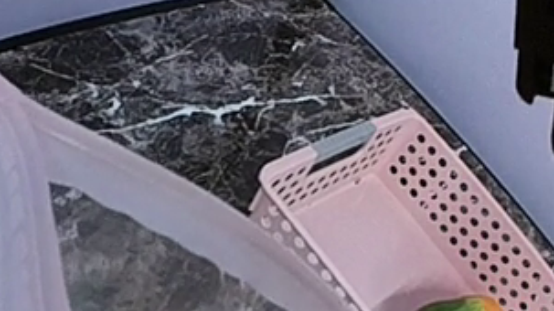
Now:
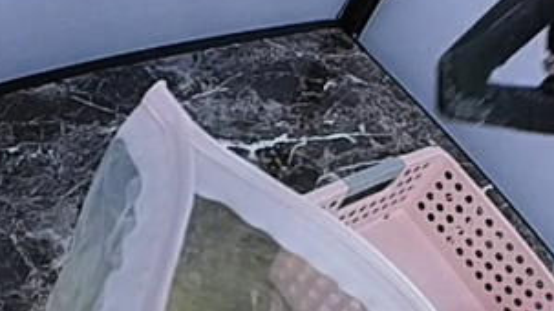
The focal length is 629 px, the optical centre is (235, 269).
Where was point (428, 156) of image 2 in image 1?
[400, 119]
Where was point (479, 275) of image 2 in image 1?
[454, 241]
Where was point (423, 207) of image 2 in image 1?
[395, 171]
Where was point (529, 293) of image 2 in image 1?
[505, 260]
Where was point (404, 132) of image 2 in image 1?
[376, 93]
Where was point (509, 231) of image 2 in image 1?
[483, 195]
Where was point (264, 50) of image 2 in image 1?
[229, 11]
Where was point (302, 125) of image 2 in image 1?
[270, 87]
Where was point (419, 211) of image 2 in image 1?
[392, 175]
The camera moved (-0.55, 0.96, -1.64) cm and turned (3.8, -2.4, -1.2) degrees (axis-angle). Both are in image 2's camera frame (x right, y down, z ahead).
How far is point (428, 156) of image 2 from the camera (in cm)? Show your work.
Same point in image 1: (400, 119)
Lens distortion: too large to triangulate
Depth ≈ 55.1 cm
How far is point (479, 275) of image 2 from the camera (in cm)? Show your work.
Same point in image 1: (454, 241)
Lens distortion: too large to triangulate
Depth ≈ 57.7 cm
